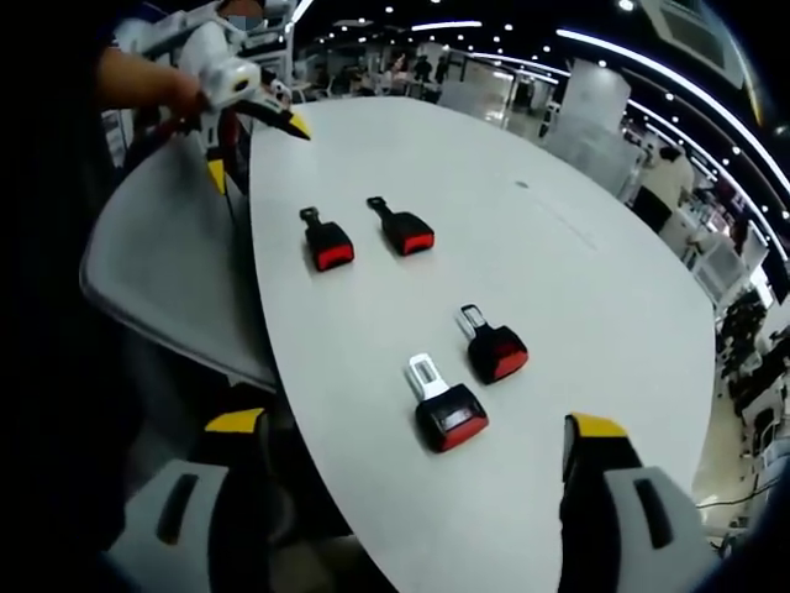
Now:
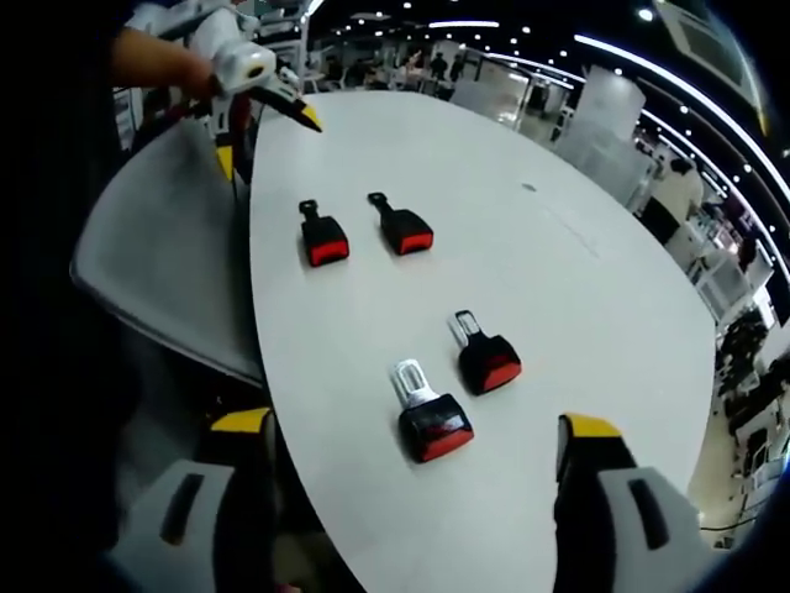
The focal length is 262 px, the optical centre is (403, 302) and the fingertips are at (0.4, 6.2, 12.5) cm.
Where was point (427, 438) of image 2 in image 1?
[445, 427]
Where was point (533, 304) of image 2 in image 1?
[534, 295]
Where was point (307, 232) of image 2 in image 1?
[312, 239]
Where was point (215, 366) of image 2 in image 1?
[227, 372]
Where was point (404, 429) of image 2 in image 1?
[421, 420]
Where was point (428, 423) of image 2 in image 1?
[445, 413]
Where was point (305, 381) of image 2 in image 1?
[320, 382]
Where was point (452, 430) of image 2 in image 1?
[468, 418]
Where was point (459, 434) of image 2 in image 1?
[475, 421]
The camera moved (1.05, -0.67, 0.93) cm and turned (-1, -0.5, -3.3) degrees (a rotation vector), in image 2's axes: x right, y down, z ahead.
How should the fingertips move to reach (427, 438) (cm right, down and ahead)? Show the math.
Same point in image 1: (445, 427)
Lens distortion: too large to triangulate
Depth ≈ 18.1 cm
Right of the camera ≈ 1.9 cm
Down from the camera ≈ 10.4 cm
Offset = (right, down, depth) - fingertips = (1.9, 10.4, 18.1) - (0.4, 6.2, 12.5) = (1.5, 4.2, 5.6) cm
If I closed now, would that point be between the fingertips? no
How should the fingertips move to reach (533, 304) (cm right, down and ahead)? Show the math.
Same point in image 1: (534, 295)
Lens distortion: small
Without the rotation = (534, 295) rotated by (1, 0.5, 3.3) degrees = (537, 298)
Parallax in y = 298 - 304 = -6 px, too small to triangulate
Depth ≈ 31.5 cm
Right of the camera ≈ 17.2 cm
Down from the camera ≈ 0.3 cm
Offset = (right, down, depth) - fingertips = (17.2, 0.3, 31.5) - (0.4, 6.2, 12.5) = (16.8, -5.9, 19.0) cm
If I closed now, would that point be between the fingertips? no
